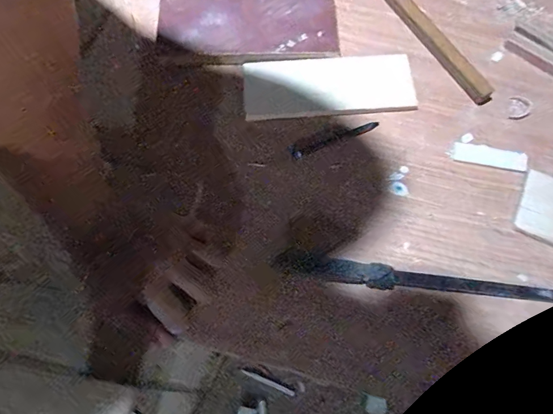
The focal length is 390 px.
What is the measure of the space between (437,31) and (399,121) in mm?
121

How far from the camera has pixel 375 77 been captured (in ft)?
1.47

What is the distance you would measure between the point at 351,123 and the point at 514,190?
0.19 metres

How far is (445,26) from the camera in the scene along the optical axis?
44.9cm

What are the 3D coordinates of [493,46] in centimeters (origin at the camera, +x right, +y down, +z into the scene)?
(26.6, -19.7, 47.0)

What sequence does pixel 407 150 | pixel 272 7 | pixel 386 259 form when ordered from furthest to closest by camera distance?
1. pixel 272 7
2. pixel 407 150
3. pixel 386 259

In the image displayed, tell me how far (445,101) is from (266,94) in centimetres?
20.7

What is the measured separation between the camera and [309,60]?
44.5 centimetres

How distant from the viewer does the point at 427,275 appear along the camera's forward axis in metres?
0.38

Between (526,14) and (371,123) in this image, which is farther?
(526,14)

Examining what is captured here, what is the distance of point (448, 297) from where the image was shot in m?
0.37

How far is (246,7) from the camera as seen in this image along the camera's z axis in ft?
1.58

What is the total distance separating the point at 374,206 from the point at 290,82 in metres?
0.17

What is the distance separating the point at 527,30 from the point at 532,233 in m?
0.26

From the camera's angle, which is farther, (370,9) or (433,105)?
(370,9)

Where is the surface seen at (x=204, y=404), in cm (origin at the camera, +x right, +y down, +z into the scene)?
(-18.0, 49.9, 100.1)

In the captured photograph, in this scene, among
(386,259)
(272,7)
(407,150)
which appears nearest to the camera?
(386,259)

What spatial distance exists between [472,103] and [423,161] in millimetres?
101

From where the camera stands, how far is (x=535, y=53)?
0.46 metres

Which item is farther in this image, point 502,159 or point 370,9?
point 370,9

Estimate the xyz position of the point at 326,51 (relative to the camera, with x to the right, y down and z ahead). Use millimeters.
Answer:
(57, -180, 451)

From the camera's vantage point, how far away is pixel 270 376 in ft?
3.38

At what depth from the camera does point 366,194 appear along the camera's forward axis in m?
0.42
